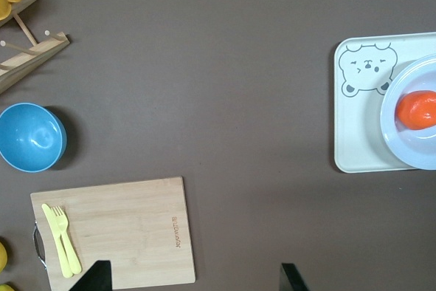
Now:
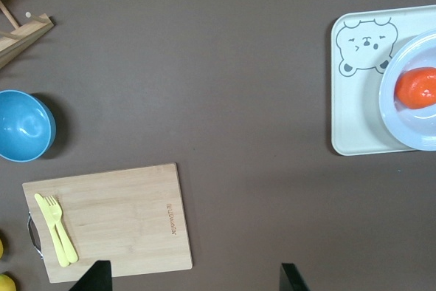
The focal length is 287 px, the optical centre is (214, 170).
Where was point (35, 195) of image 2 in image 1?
[43, 205]
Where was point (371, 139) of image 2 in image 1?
[373, 157]
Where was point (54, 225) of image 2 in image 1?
[60, 236]
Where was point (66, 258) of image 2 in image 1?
[70, 269]
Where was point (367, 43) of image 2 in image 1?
[369, 66]
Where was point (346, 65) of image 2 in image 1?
[348, 86]
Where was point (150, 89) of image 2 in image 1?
[159, 105]
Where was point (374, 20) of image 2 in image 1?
[375, 44]
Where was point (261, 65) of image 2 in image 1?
[267, 84]
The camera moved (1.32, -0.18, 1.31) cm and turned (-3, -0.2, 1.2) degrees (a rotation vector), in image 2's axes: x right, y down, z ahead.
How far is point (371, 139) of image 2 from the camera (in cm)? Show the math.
Match in image 1: (373, 157)
Lens distortion: small
With the camera's turn undone = (373, 157) rotated by (3, 0.2, -1.2) degrees = (374, 138)
Shift in x = 374 - 371 = 3 px, too small to triangulate
Depth: about 57.7 cm
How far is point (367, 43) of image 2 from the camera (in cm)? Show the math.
Match in image 1: (369, 66)
Lens distortion: small
With the camera's turn undone = (369, 66) rotated by (3, 0.2, -1.2) degrees = (371, 45)
Shift in x = 371 - 367 = 4 px, too small to triangulate
Depth: about 54.2 cm
